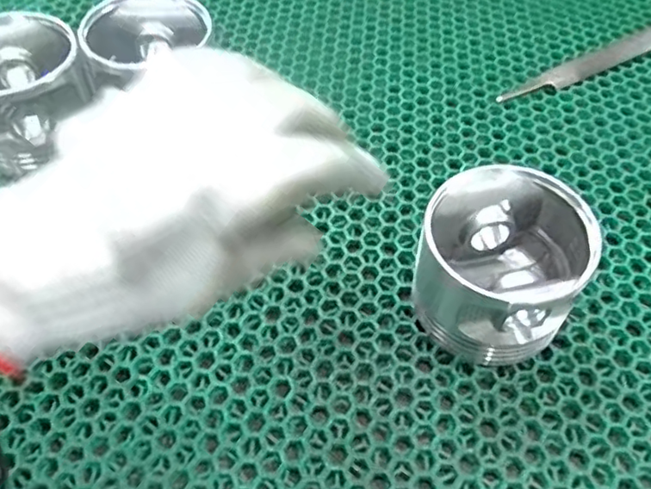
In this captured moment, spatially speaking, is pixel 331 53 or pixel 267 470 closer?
pixel 267 470

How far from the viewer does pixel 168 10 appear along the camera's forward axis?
1.221 ft

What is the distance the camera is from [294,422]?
11.30 inches

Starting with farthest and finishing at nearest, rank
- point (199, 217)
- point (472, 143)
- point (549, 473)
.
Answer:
point (472, 143) → point (549, 473) → point (199, 217)

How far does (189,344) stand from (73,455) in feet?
0.243

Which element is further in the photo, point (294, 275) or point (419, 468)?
point (294, 275)

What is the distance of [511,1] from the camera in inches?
19.00

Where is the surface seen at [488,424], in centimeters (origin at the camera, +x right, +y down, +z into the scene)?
(7.9, 8.8, 28.6)

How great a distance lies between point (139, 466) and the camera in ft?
0.903

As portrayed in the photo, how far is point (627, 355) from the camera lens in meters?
0.306

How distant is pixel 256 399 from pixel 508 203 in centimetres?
16.0

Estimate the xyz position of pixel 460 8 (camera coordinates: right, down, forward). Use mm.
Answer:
(109, -192, 476)

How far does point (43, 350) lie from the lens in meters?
0.197

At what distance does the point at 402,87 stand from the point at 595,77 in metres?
0.142

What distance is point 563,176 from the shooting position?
1.242 ft

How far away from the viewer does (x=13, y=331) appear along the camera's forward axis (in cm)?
18.6

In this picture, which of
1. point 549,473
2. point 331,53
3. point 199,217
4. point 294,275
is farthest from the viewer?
point 331,53

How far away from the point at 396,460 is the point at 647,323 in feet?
0.518

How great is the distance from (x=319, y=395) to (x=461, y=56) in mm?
283

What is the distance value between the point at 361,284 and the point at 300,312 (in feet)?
0.125

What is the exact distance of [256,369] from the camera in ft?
0.991

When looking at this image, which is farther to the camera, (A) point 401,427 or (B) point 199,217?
(A) point 401,427

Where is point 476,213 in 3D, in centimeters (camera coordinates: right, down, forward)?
(7.6, -1.6, 29.5)
